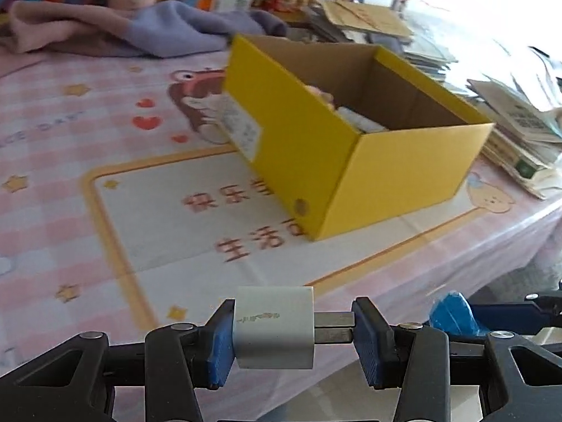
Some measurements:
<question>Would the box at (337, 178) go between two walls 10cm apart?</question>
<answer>No</answer>
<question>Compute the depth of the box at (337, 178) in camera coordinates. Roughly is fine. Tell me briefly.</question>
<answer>Depth: 35cm.</answer>
